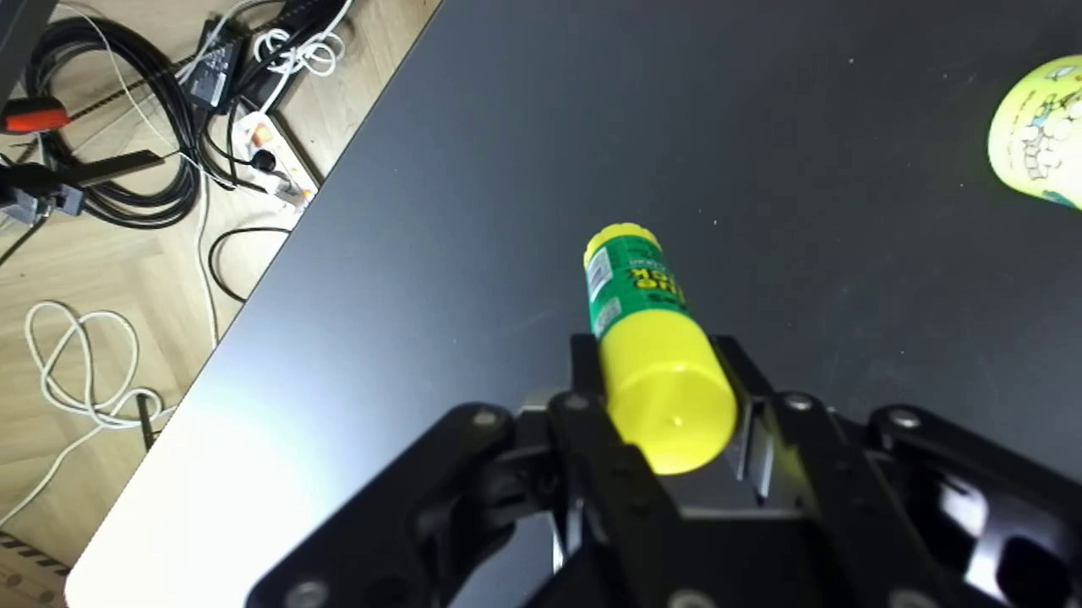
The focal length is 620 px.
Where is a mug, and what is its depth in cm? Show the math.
Position in the image: (1044, 139)
Edges: (1034, 69), (1034, 197)
Size in the image = 197 - 69 = 128 px
Actual size ≈ 7.6 cm
Distance from the camera = focal length · actual size / size in the image = 620 · 7.6 / 128 = 36.8 cm
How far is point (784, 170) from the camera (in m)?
0.39
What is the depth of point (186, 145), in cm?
106.9
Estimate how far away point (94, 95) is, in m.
1.05
